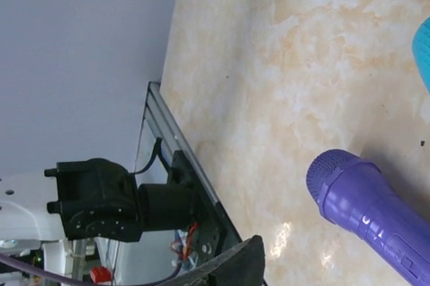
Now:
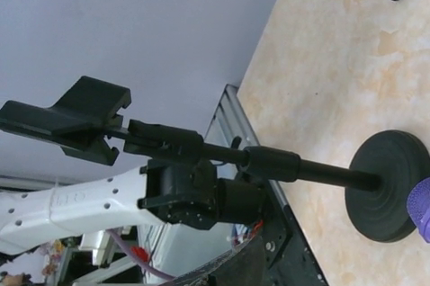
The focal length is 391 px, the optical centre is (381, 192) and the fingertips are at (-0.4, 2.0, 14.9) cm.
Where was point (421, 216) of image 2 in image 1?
[318, 195]
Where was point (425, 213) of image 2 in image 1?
[320, 192]
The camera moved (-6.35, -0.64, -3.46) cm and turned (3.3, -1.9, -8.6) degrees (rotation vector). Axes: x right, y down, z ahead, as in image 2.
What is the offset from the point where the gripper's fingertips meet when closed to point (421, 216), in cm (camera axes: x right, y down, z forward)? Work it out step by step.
Match in image 1: (318, 195)
Lens distortion: small
With the camera's turn undone = (318, 195) rotated by (-3.3, 1.9, 8.6) degrees = (330, 209)
Shift in x = 330 - 421 = -91 px
Pixels from centre = 330 - 381 = -51 px
Depth = (focal length * move right - pixels from centre * move ahead) / shift = (391 * (-6.35) - (-51) * (-3.46)) / (-91) = (-2482.85 - 176.46) / (-91) = -2659.31 / (-91) = 29.2 cm
Right of the camera = (x - centre x) * depth / focal length = (421 - 381) * 29.2 / 391 = 3.0 cm
Down from the camera = (y - centre y) * depth / focal length = (216 - 192) * 29.2 / 391 = 1.8 cm
From the fingertips = (right, down, depth) - fingertips = (3.0, 1.8, 29.2) - (-0.4, 2.0, 14.9) = (3.4, -0.2, 14.3) cm
Would the fingertips close on that exact spot? no
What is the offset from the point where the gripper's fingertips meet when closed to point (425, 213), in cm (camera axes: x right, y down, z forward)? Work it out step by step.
Match in image 1: (320, 192)
Lens distortion: small
With the camera's turn undone = (320, 192) rotated by (-3.3, 1.9, 8.6) degrees = (332, 206)
Shift in x = 332 - 425 = -93 px
Pixels from centre = 332 - 381 = -49 px
Depth = (focal length * move right - pixels from centre * move ahead) / shift = (391 * (-6.35) - (-49) * (-3.46)) / (-93) = (-2482.85 - 169.54) / (-93) = -2652.39 / (-93) = 28.5 cm
Right of the camera = (x - centre x) * depth / focal length = (425 - 381) * 28.5 / 391 = 3.2 cm
Down from the camera = (y - centre y) * depth / focal length = (213 - 192) * 28.5 / 391 = 1.5 cm
From the fingertips = (right, down, depth) - fingertips = (3.2, 1.5, 28.5) - (-0.4, 2.0, 14.9) = (3.6, -0.5, 13.6) cm
Would the fingertips close on that exact spot? no
